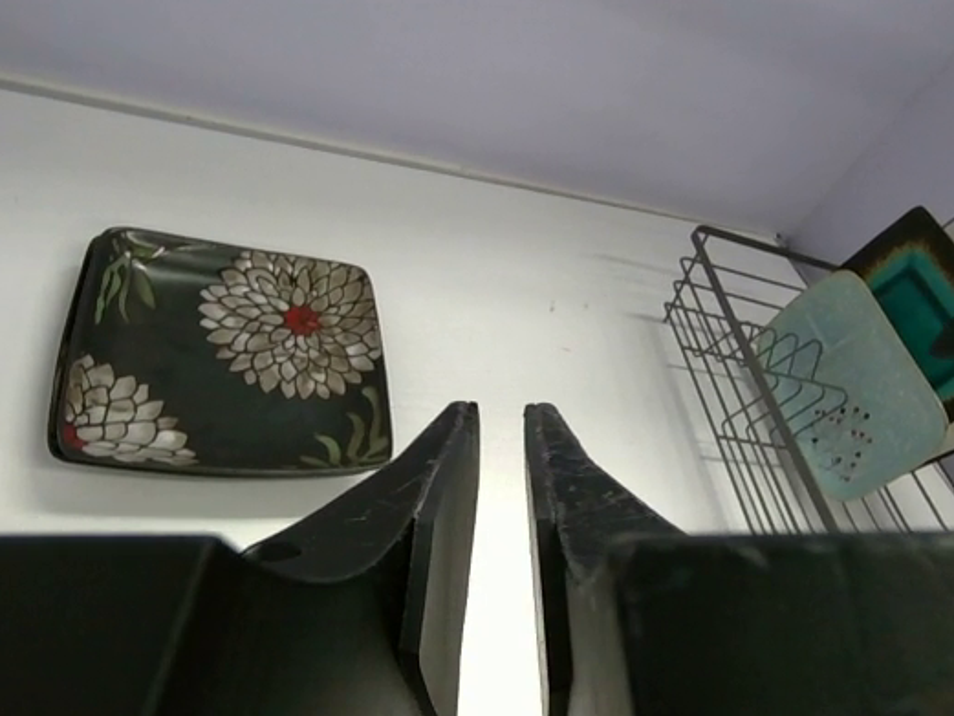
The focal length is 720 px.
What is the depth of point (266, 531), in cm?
42.8
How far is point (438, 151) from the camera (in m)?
0.806
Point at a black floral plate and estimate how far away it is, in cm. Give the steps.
Pixel: (215, 358)
Opposite edges: (62, 341), (384, 377)
Apparent size = √((384 − 62)² + (377 − 341)²) = 324 px
Actual size ≈ 19.6 cm
Depth = focal length × actual size ÷ apparent size = 720 × 19.6 ÷ 324 = 43.6 cm
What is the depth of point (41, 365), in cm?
43.5
